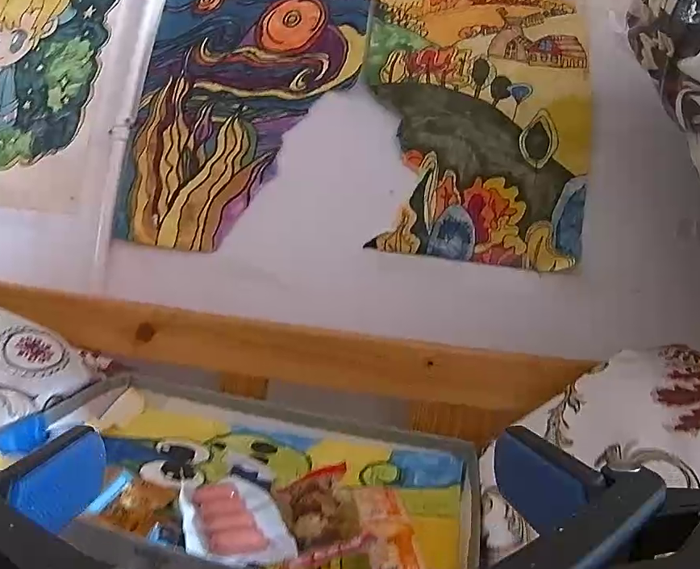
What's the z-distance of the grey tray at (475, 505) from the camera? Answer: About 0.413m
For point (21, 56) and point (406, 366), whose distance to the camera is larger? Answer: Point (21, 56)
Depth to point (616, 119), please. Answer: About 0.638m
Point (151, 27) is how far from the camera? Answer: About 0.671m
